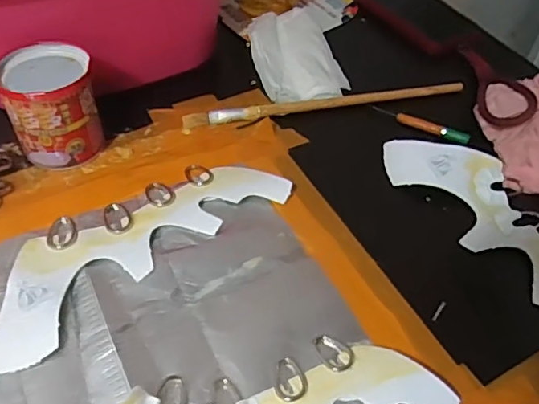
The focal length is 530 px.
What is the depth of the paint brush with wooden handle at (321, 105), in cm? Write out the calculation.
Edge pixels: (183, 122), (462, 83)
Physical size across the view ≈ 26.0 cm
Size in the image = √((462 - 183)² + (122 - 83)²) = 282 px
Depth = focal length × physical size / size in the image = 530 × 26.0 / 282 = 48.9 cm
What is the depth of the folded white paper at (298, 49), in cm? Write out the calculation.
Edge pixels: (270, 12), (305, 100)
Physical size across the view ≈ 9.5 cm
Size in the image = √((305 - 270)² + (100 - 12)²) = 95 px
Depth = focal length × physical size / size in the image = 530 × 9.5 / 95 = 53.0 cm
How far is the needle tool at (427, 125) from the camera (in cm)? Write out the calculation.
Edge pixels: (372, 108), (470, 140)
Physical size across the view ≈ 9.4 cm
Size in the image = √((470 - 372)² + (140 - 108)²) = 103 px
Depth = focal length × physical size / size in the image = 530 × 9.4 / 103 = 48.4 cm
